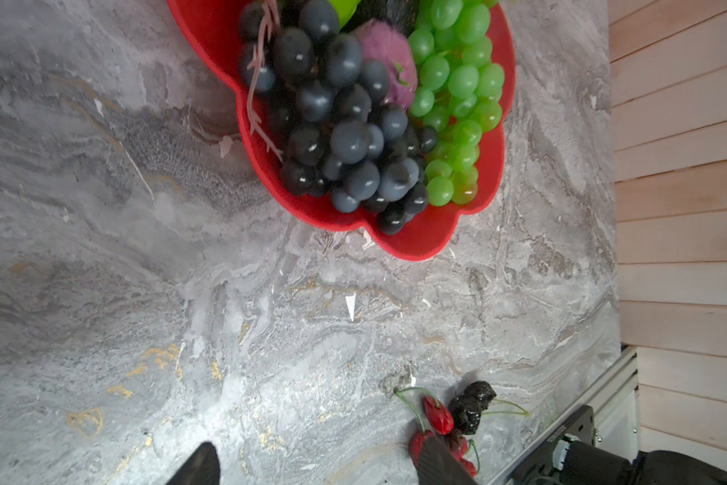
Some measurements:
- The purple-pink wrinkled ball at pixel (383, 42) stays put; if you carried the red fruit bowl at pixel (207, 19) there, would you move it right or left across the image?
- right
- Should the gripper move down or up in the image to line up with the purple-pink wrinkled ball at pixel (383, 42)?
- up
